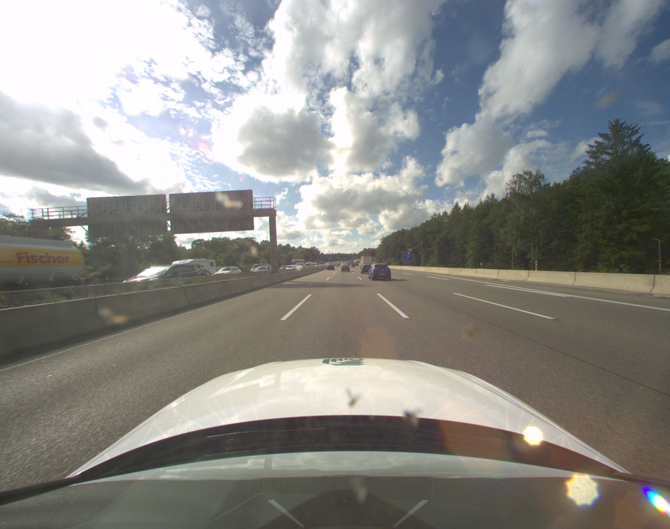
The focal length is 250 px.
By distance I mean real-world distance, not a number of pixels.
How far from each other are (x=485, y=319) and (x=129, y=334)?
872 cm

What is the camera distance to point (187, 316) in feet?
26.0

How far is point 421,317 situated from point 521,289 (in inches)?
378

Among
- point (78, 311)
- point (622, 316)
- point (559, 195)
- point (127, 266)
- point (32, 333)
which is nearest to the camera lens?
point (32, 333)

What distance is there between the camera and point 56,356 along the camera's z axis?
175 inches

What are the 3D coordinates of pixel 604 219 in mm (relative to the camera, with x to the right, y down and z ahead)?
(39046, -6257, 36881)

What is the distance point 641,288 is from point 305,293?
15.3 m

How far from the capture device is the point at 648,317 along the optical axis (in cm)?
650

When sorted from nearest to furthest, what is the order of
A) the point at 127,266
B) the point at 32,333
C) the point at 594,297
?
1. the point at 32,333
2. the point at 594,297
3. the point at 127,266

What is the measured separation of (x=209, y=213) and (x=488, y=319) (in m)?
25.9

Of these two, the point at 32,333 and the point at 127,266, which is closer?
the point at 32,333

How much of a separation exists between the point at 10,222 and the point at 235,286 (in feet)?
211

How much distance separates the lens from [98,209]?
27047mm

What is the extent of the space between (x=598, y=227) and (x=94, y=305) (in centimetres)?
5625

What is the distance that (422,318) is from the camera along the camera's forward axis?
22.8 feet

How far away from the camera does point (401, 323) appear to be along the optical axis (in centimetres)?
643

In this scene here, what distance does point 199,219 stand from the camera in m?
25.6

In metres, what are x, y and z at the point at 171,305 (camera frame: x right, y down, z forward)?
(-5.93, 1.50, 8.84)

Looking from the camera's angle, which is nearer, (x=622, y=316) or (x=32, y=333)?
(x=32, y=333)

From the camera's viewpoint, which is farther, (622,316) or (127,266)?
(127,266)

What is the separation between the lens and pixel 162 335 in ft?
18.8

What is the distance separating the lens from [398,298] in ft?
35.5

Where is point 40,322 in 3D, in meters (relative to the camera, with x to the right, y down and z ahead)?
(-6.11, 1.20, 5.13)
